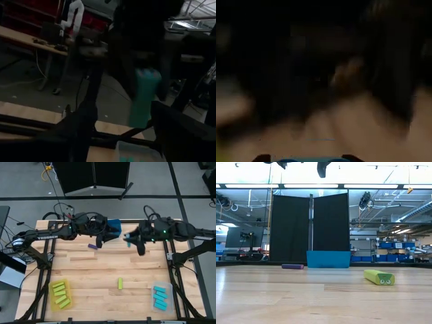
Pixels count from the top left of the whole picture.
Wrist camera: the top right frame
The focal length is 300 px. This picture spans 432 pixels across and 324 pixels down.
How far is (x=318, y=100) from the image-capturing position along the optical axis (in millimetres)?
769

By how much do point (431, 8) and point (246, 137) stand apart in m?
0.59

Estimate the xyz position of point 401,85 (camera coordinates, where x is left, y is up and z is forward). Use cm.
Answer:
(-3.5, -0.2, 14.8)

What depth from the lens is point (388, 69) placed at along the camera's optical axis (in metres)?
0.16

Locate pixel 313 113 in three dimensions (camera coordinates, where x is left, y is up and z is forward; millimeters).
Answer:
(28, -79, 738)

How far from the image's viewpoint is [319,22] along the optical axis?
0.666ft

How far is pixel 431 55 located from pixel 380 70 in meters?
0.08

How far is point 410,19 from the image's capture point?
0.19 metres

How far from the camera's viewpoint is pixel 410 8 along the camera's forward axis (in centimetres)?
19.1

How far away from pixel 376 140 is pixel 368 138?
1.8cm

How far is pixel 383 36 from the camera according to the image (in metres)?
0.18

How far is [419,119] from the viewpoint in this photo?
0.66m

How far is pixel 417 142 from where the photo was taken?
0.61 meters

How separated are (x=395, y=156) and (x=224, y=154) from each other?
1.212 feet

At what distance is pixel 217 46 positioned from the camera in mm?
186

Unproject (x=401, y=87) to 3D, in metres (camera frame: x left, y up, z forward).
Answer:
(-0.035, -0.003, 0.147)

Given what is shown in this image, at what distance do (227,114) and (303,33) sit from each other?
64.3cm

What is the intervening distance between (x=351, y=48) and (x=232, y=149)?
557 mm
